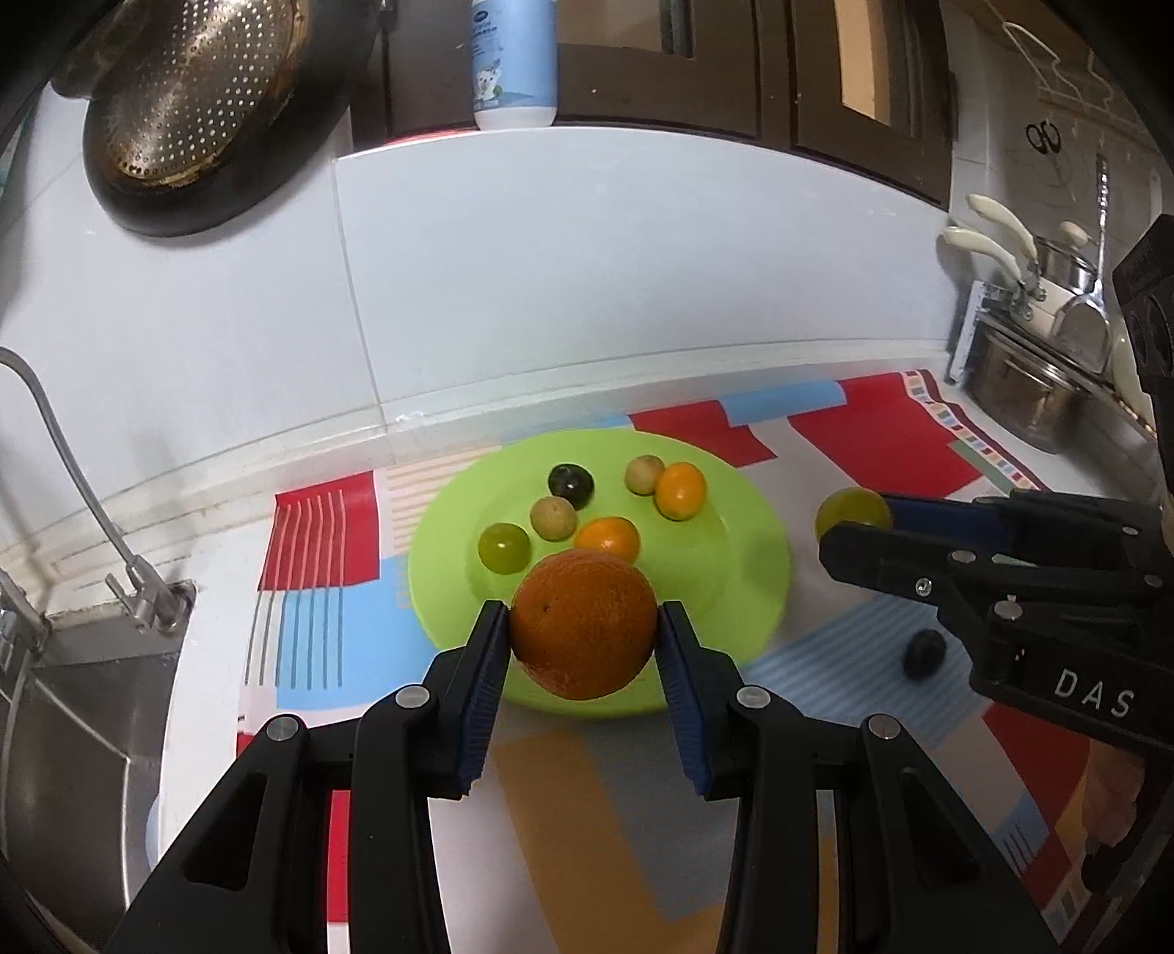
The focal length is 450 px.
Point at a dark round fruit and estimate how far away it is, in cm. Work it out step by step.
Position in the image: (569, 481)
Edges: (551, 470), (592, 496)
Apparent size = sqrt((592 - 551)**2 + (496 - 470)**2) = 49 px
Actual size ~ 3.1 cm
Distance from the camera = focal length * actual size / apparent size = 450 * 3.1 / 49 = 28.5 cm
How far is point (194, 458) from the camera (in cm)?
26.7
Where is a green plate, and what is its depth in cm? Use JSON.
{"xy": [723, 561], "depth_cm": 24.9}
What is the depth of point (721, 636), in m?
0.20
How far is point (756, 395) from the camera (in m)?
0.39
